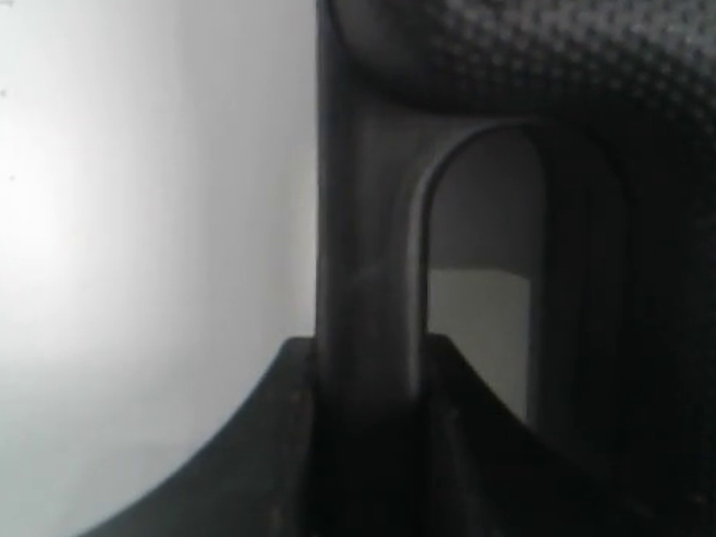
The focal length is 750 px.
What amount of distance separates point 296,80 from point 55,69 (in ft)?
0.12

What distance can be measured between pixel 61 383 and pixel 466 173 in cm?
7.7

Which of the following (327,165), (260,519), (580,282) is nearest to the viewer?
(260,519)

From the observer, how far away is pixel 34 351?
12.4cm

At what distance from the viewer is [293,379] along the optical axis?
0.10 m

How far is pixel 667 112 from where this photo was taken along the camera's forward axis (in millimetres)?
83

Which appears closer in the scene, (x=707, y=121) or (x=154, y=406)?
(x=707, y=121)

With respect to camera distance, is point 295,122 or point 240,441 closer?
point 240,441

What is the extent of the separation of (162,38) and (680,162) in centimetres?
7.8

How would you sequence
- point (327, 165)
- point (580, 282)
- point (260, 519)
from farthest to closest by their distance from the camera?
point (580, 282) > point (327, 165) > point (260, 519)

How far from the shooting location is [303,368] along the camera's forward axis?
0.342 ft

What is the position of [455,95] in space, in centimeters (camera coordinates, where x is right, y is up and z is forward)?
(1.1, 1.9, 8.3)

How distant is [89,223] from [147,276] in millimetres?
12

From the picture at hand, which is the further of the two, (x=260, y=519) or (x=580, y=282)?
(x=580, y=282)

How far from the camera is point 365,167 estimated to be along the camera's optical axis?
0.09 metres

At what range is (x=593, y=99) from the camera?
83mm

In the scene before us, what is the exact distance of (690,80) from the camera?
8.0cm

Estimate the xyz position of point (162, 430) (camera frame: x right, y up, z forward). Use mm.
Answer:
(-33, -27, 129)

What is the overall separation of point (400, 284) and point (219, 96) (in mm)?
47

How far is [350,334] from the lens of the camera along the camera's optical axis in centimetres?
9.7

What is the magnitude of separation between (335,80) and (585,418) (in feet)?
0.21

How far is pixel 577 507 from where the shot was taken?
7.1 centimetres

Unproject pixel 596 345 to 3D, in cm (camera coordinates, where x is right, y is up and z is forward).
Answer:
(3.5, -1.1, 11.1)
